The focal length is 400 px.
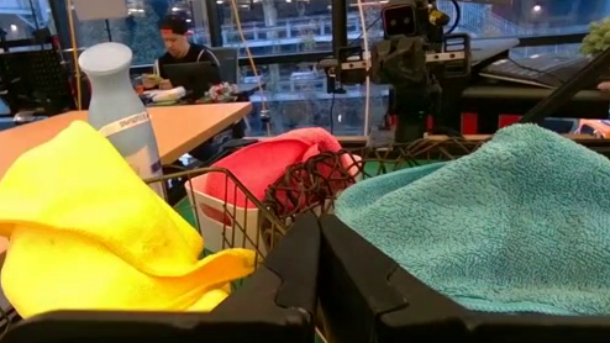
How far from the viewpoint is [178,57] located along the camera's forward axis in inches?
114.90

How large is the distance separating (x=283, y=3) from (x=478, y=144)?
10.015 ft

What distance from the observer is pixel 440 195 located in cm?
25.1

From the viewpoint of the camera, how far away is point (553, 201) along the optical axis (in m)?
0.246

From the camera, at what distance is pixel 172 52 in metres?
2.913

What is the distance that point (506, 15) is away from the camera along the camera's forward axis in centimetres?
340.1

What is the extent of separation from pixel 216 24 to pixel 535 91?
3.072 m

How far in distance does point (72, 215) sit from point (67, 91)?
2.264 meters

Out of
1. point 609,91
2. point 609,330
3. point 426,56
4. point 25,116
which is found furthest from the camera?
point 25,116

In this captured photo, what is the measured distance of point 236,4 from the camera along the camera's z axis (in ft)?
11.288

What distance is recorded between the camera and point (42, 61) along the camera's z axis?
210.2 cm

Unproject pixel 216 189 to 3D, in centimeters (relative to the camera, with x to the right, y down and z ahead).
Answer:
(-9.6, 1.9, 42.7)

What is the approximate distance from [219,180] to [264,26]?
3319mm

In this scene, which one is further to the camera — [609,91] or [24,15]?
[24,15]

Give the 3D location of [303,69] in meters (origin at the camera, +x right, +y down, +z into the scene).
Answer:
(-0.022, -0.901, 3.529)

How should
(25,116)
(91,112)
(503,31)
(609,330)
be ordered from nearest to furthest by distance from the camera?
(609,330)
(91,112)
(25,116)
(503,31)

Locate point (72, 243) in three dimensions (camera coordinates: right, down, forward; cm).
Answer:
(-15.5, 4.8, 25.5)

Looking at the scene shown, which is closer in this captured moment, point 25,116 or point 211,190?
point 211,190

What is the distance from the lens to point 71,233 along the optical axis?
256 millimetres

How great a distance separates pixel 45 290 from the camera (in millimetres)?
244

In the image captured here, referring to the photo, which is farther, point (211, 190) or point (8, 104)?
point (8, 104)

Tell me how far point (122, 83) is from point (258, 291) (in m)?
0.337
